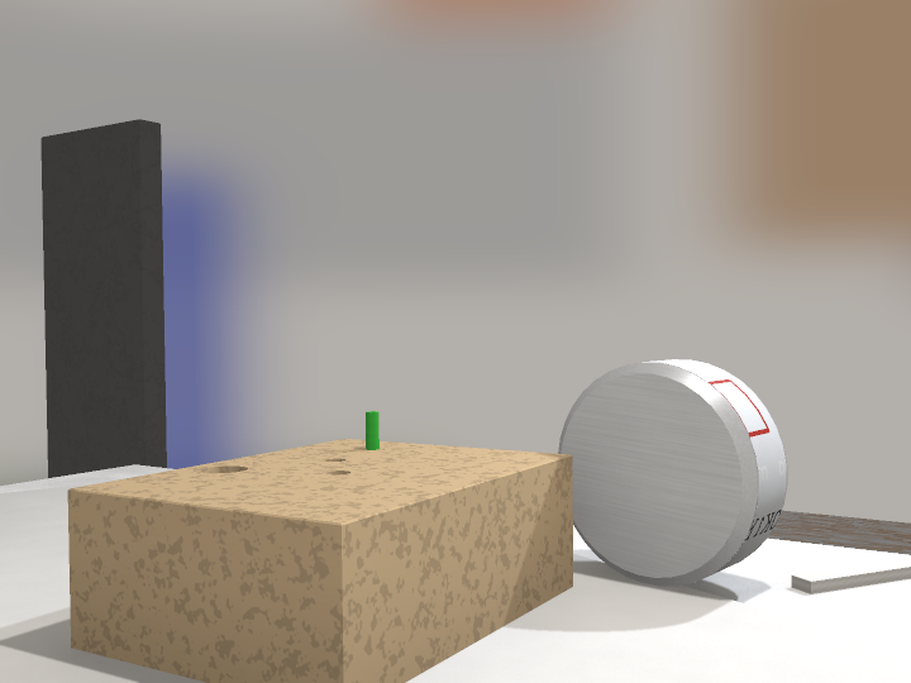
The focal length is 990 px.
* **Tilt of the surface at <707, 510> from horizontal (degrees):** 90
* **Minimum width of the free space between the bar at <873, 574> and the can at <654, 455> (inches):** 0.7
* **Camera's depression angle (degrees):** 2
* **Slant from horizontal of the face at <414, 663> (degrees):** 90
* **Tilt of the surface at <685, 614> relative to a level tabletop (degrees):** 0
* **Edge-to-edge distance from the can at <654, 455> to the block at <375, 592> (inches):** 0.6
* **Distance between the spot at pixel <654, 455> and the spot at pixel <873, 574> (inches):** 3.9
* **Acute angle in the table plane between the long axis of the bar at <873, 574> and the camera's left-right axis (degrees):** 23
